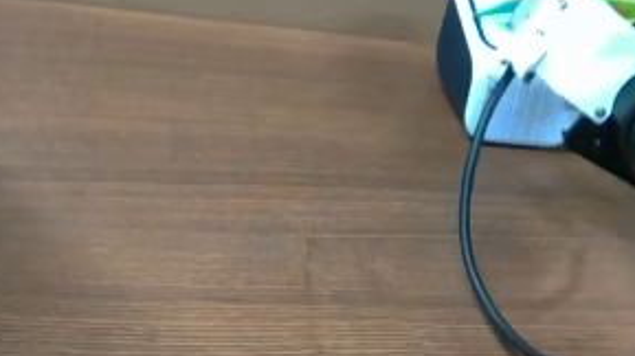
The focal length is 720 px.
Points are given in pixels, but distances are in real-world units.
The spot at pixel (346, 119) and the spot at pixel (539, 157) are 6 inches apart.
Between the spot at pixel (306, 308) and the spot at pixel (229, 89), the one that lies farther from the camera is the spot at pixel (229, 89).
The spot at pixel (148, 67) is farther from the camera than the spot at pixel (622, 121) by 6 inches.
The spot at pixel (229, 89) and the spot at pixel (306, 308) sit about 9 inches from each other.
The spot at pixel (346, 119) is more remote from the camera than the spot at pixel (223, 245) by 5 inches.
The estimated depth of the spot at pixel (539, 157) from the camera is 21 inches.
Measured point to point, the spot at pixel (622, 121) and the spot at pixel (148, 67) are 13 inches apart.
